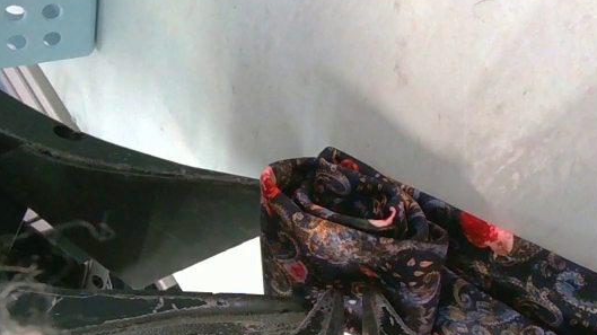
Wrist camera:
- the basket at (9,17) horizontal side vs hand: left
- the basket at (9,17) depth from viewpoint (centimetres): 21.3
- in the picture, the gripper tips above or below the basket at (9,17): below
